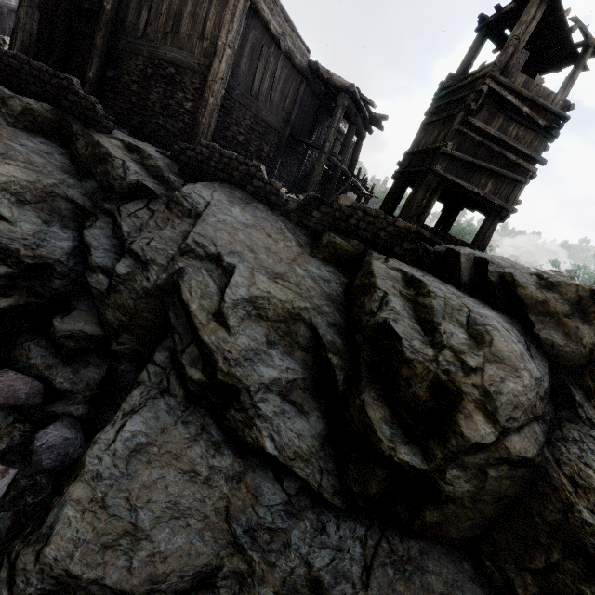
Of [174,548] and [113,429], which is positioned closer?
[174,548]

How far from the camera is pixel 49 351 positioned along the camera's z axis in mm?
5648

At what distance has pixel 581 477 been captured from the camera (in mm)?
3621

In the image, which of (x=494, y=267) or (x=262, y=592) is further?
(x=494, y=267)

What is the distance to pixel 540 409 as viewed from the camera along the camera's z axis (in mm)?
4113

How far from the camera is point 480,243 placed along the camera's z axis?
12125 mm

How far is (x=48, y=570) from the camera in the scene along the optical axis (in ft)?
10.3

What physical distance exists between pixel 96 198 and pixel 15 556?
643 cm

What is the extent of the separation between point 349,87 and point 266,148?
4174 mm

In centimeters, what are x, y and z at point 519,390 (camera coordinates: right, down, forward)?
(277, 117, 372)

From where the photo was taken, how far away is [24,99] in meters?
6.45

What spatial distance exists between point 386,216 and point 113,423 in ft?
20.4

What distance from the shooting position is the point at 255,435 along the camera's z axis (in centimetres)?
444

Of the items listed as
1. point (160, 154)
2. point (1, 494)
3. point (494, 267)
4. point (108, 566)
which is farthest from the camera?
point (160, 154)

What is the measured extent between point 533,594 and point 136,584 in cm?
485

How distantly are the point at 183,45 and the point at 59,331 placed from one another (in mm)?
9317

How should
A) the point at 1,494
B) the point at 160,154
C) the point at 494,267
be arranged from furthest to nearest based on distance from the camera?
1. the point at 160,154
2. the point at 494,267
3. the point at 1,494

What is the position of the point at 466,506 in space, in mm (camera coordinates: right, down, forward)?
(2249, 2782, 3965)

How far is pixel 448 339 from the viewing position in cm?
392

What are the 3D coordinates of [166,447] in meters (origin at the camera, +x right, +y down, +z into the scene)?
(-1.83, 2.10, 4.17)

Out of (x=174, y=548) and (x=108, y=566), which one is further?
(x=174, y=548)

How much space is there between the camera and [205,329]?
4797 mm

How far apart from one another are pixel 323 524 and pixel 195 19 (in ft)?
42.7
